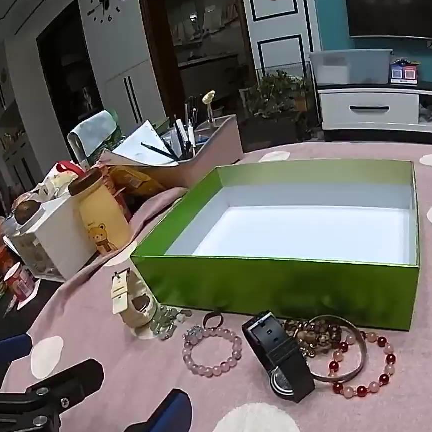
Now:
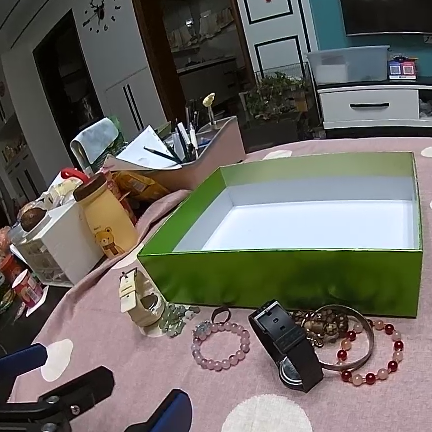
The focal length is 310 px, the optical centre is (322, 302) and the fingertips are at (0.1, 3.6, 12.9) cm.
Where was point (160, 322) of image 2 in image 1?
[151, 324]
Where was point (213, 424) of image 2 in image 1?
[202, 431]
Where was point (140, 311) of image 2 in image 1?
[132, 313]
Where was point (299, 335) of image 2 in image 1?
[292, 347]
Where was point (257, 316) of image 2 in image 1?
[250, 327]
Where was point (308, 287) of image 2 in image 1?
[302, 296]
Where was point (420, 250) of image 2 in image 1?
[416, 265]
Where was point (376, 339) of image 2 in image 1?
[368, 351]
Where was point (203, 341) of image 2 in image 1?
[194, 345]
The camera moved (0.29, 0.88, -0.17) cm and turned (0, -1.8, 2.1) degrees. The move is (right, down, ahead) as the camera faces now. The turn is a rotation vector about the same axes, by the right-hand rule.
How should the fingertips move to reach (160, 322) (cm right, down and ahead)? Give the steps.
In image 1: (151, 324)
Lens distortion: too large to triangulate
Depth by eye ≈ 30.9 cm
Right of the camera ≈ -18.0 cm
Down from the camera ≈ 2.3 cm
From the fingertips = (right, down, depth) - fingertips = (-18.0, 2.3, 30.9) - (0.1, 3.6, 12.9) = (-18.1, -1.3, 18.0) cm
Between the fingers? no
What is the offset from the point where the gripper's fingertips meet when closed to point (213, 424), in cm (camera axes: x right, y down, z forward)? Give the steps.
In image 1: (202, 431)
Lens distortion: too large to triangulate
Depth by eye ≈ 22.4 cm
Right of the camera ≈ -8.8 cm
Down from the camera ≈ 9.8 cm
From the fingertips = (right, down, depth) - fingertips = (-8.8, 9.8, 22.4) - (0.1, 3.6, 12.9) = (-8.9, 6.2, 9.5) cm
Between the fingers? no
